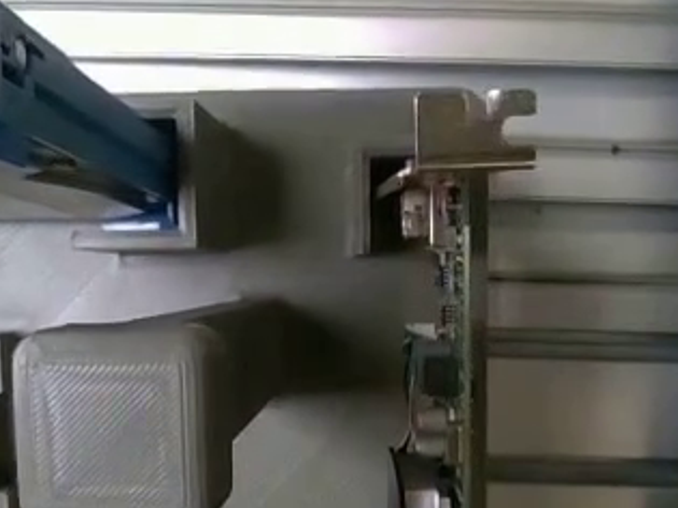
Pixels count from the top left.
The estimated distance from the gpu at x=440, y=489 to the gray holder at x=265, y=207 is 11 centimeters.
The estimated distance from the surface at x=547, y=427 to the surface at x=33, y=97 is 18 centimeters.
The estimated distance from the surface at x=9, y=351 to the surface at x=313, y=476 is 10 centimeters.
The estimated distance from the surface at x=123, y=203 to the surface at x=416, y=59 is 10 centimeters.
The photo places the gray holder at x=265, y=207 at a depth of 26 centimeters.
